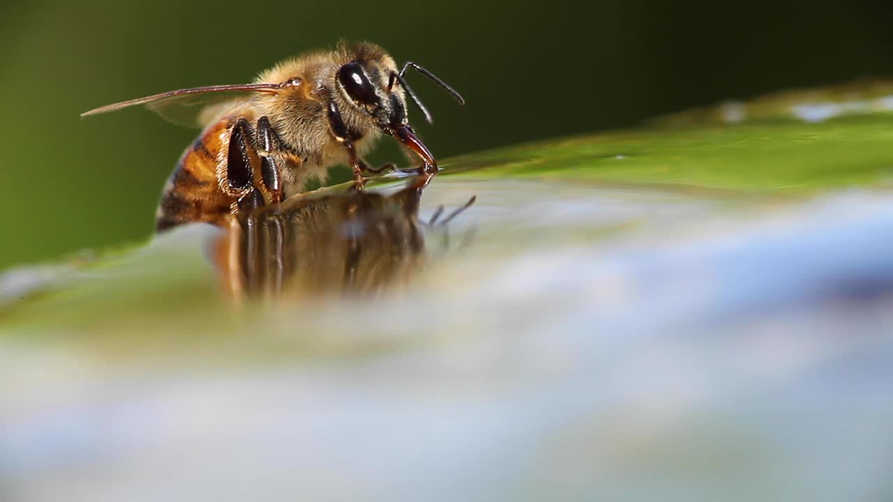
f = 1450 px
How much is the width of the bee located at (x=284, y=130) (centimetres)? 0.5 cm
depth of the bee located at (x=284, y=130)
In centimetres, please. 6.0 cm
